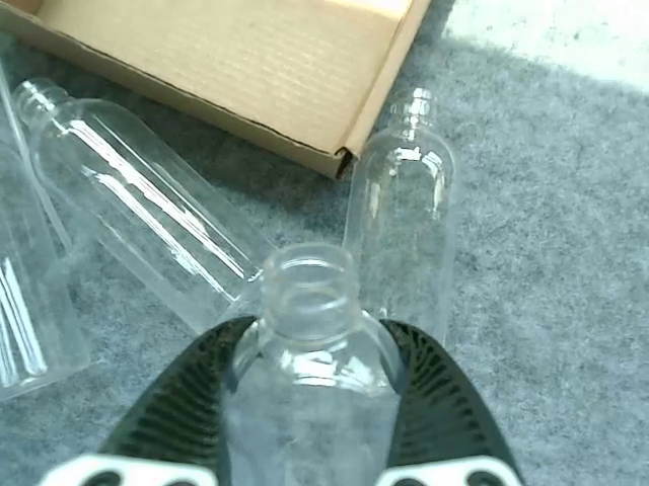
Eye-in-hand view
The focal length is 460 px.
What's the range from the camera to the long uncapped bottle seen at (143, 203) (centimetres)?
approx. 18.8 centimetres
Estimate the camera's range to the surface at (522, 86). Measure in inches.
approx. 8.1 inches
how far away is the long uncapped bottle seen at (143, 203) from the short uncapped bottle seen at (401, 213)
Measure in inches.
approx. 4.2 inches
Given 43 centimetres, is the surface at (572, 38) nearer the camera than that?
yep
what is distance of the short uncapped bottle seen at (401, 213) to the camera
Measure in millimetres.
approx. 195 millimetres
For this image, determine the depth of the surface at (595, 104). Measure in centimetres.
approx. 20.7 centimetres
